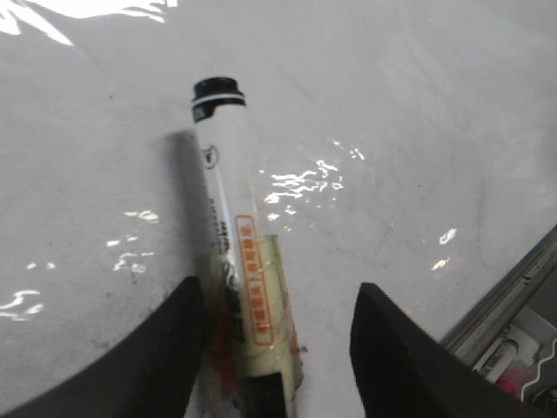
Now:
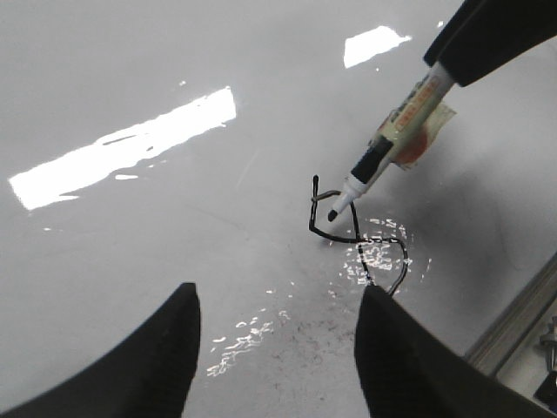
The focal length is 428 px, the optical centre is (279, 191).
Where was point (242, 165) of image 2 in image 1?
out of view
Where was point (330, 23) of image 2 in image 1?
out of view
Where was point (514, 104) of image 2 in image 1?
[535, 58]
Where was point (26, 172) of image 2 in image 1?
out of view
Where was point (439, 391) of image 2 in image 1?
on the gripper
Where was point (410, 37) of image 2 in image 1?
out of view
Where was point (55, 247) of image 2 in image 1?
out of view
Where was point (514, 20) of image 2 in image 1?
moved
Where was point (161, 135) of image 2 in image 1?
out of view
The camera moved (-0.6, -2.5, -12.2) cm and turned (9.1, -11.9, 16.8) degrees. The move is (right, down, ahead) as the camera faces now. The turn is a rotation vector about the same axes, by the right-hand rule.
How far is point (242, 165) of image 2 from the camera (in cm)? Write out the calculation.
Match in image 1: out of view, so can't triangulate
Depth by eye ≈ 27.1 cm
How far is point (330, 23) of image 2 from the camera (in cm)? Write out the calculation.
Match in image 1: out of view, so can't triangulate
Depth by eye ≈ 35.5 cm
